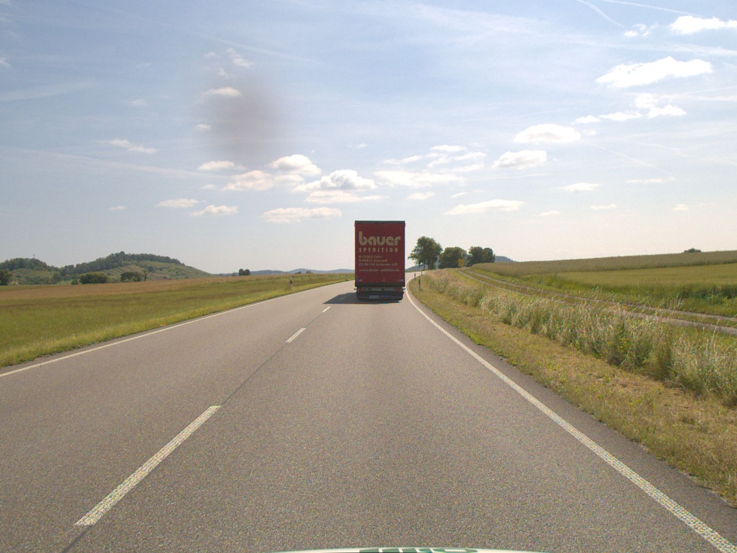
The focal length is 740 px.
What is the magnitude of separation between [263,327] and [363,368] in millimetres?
9081

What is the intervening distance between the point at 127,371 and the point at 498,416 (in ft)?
20.4

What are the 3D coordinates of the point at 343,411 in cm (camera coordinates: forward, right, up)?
(817, -28, -141)

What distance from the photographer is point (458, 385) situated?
10.1 meters

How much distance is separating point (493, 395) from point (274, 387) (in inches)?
112

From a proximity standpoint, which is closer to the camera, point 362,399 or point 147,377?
point 362,399

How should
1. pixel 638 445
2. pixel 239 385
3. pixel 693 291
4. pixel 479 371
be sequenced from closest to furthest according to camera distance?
pixel 638 445
pixel 239 385
pixel 479 371
pixel 693 291

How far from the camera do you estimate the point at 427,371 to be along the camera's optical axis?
11.6 metres

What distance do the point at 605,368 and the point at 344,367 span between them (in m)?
4.15

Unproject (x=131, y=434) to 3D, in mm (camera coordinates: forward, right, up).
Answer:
(7015, -2228, -1412)

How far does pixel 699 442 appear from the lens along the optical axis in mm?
6371

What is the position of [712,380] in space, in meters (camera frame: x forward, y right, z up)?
(9.78, 4.55, -1.31)

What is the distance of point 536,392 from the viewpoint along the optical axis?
966 centimetres

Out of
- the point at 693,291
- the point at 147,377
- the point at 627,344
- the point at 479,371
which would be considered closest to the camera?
the point at 147,377

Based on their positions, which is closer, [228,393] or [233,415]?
[233,415]

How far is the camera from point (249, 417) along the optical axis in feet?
25.7

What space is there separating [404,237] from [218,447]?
1211 inches

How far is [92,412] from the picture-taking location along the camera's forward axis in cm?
814

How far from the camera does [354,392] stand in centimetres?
945

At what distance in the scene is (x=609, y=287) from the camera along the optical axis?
40.1 metres

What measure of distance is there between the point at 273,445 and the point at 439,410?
2392 mm

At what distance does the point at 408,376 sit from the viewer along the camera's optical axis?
11.1 meters

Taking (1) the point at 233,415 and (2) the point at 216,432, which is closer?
(2) the point at 216,432
